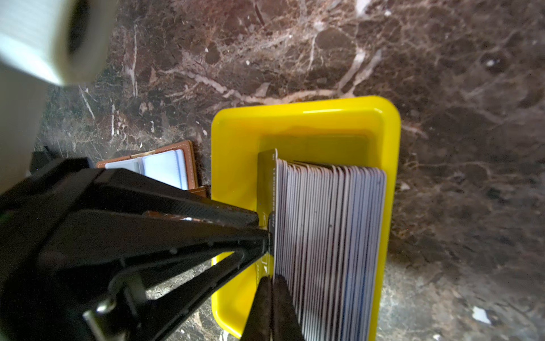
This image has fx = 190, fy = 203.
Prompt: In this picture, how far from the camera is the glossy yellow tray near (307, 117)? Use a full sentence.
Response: The distance from the camera to the glossy yellow tray near (307, 117) is 0.093 m.

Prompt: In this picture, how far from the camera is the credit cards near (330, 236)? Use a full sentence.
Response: The distance from the camera to the credit cards near (330, 236) is 0.084 m.

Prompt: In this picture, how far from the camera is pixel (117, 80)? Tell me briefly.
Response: The distance from the camera to pixel (117, 80) is 0.238 m.

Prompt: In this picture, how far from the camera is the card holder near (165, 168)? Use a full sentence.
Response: The distance from the camera to the card holder near (165, 168) is 0.193 m.

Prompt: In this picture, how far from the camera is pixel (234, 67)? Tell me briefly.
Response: The distance from the camera to pixel (234, 67) is 0.154 m.

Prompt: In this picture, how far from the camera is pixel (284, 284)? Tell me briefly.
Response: The distance from the camera to pixel (284, 284) is 0.082 m.

